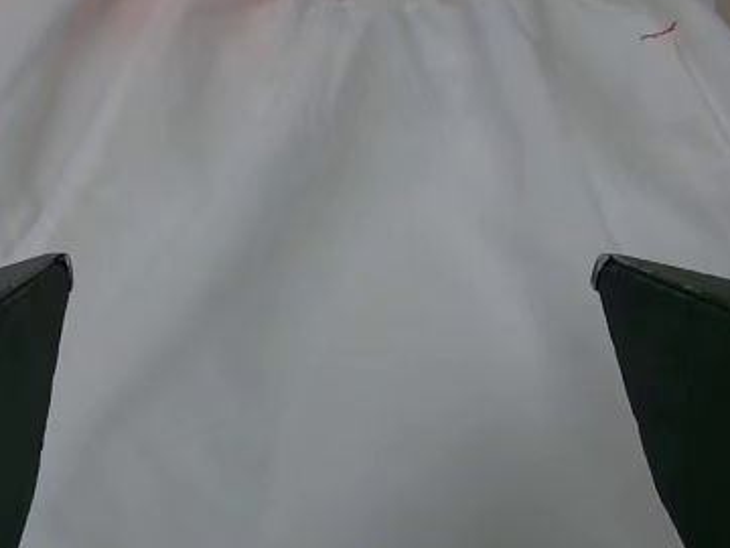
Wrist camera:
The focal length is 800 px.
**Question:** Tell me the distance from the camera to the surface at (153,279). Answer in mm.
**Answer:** 202

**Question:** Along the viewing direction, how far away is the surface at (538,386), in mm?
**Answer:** 183

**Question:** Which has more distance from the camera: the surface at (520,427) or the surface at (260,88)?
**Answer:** surface at (260,88)

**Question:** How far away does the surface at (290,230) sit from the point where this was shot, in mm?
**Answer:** 211

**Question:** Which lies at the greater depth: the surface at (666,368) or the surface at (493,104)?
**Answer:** surface at (493,104)

